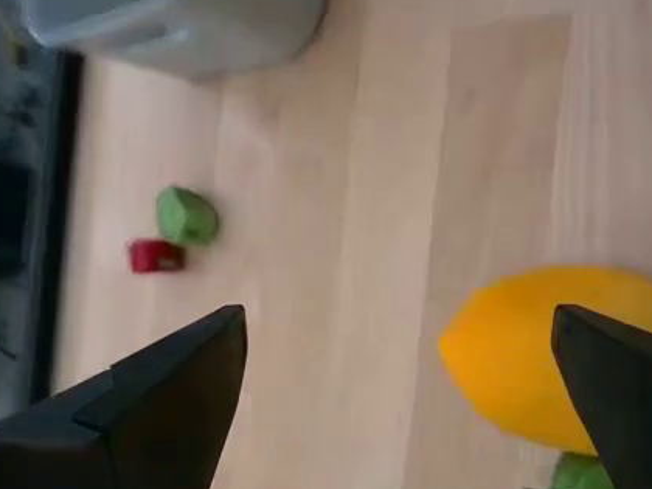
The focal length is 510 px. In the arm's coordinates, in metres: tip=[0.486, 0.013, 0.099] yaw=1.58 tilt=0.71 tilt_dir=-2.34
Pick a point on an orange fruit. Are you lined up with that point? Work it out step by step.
Orange fruit: at (514, 350)
Going straight down, the gripper lands at: (479, 329)
Gap right in the picture ~ 0.012 m
Gap up in the picture ~ -0.006 m
Picture right, in the arm's axes = (cos(yaw), sin(yaw)) = (cos(1.58), sin(1.58)) = (-0.009, 1.000)
Picture up, in the arm's axes = (-sin(yaw), cos(yaw)) = (-1.000, -0.009)
Move = gap right * picture right + gap up * picture up = 0.012 * (-0.009, 1.000) + (-0.006) * (-1.000, -0.009) = (0.006, 0.012) m
Target = tip + move = (0.486, 0.013) + (0.006, 0.012) = (0.492, 0.025) m
Length of the move = sqrt(0.006**2 + 0.012**2) = 0.013 m
Lined up (within 0.02 m)? 0.013 < 0.02, so yes
